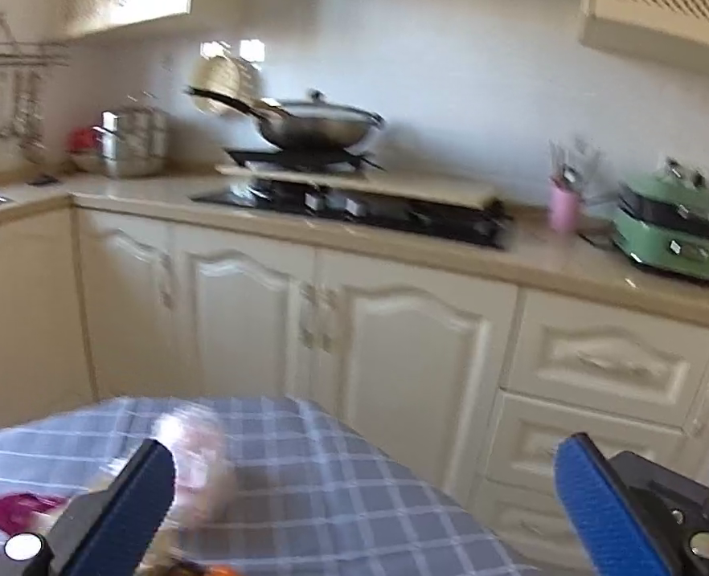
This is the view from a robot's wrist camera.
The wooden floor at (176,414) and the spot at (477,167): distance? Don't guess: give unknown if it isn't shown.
unknown
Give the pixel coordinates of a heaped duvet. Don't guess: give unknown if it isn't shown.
unknown
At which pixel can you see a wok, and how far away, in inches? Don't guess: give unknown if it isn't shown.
(314,126), 47.0 inches
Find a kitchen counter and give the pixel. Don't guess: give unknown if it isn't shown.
(560,270)
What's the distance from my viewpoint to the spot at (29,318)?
around 46.4 inches
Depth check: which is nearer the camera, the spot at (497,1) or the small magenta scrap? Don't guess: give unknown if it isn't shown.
the small magenta scrap
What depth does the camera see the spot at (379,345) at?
around 39.8 inches
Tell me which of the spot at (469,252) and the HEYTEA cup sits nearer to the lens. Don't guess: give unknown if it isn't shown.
unknown
